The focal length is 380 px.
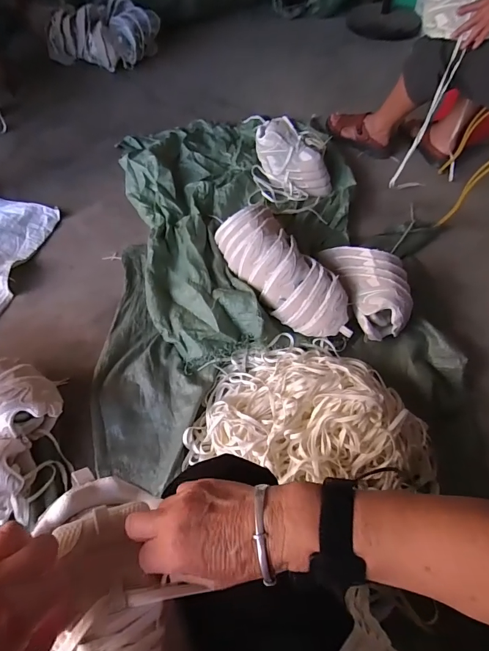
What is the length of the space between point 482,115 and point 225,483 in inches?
54.55

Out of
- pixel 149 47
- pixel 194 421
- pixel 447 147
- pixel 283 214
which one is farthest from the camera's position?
pixel 149 47

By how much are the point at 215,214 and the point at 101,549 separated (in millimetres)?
996

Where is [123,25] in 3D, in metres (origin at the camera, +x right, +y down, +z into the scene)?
(-0.522, -1.291, 1.644)

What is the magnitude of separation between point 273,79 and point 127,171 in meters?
0.904

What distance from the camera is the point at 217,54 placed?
1.814 m

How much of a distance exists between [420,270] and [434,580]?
1.054 meters

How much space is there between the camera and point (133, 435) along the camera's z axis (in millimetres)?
806

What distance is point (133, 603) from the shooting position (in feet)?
1.001

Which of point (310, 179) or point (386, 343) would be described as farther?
point (310, 179)

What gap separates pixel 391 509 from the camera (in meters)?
0.258

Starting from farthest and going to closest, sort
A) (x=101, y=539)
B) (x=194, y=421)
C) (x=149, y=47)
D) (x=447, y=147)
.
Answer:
(x=149, y=47)
(x=447, y=147)
(x=194, y=421)
(x=101, y=539)

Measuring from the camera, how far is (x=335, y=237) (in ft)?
3.646

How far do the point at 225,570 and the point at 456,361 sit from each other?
2.746 ft

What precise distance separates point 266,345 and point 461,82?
3.478 feet

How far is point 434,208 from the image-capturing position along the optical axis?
1450 mm

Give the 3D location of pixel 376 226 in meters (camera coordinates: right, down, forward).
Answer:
(0.415, -0.313, 1.203)

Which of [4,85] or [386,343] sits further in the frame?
[4,85]

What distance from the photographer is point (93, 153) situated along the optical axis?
4.373 feet

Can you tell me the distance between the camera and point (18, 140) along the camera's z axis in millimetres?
1438

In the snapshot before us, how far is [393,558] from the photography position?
0.815 feet

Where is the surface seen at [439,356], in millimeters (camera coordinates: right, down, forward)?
(476, 77, 934)

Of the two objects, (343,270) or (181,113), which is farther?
(181,113)
